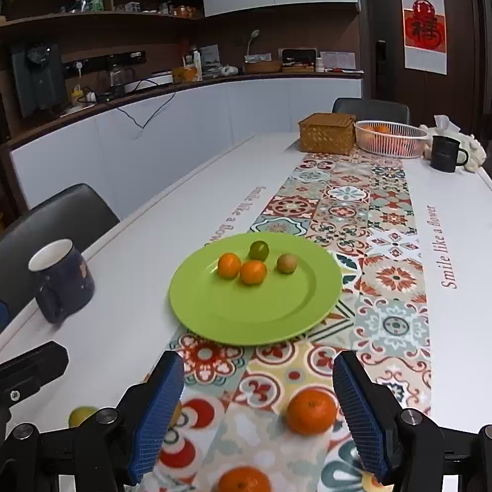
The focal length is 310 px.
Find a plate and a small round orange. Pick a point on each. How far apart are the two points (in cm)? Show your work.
Plate: at (227, 312), depth ≈ 36.1 cm
Small round orange: at (244, 488), depth ≈ 17.6 cm
Offset across the image ≈ 10.8 cm
Depth offset = 36.1 - 17.6 = 18.5 cm
Distance = √(offset across the image² + depth offset²) = √(10.8² + 18.5²) = 21.4 cm
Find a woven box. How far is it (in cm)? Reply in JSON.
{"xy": [324, 132], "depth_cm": 82.8}
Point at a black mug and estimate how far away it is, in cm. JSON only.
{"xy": [65, 282], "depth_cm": 35.8}
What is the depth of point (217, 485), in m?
0.206
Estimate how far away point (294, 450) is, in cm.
22.7
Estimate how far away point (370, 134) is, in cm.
82.9
